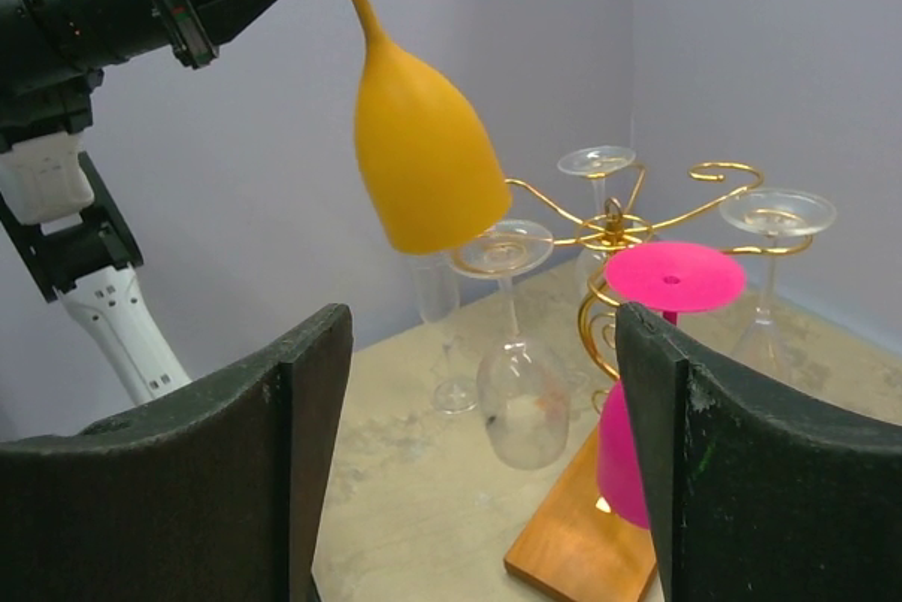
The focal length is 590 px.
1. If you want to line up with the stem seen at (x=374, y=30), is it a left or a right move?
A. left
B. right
A. left
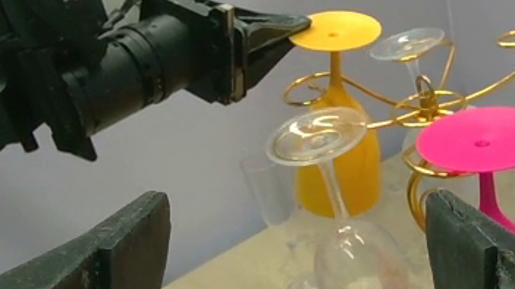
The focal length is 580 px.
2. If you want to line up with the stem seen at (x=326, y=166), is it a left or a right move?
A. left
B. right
B. right
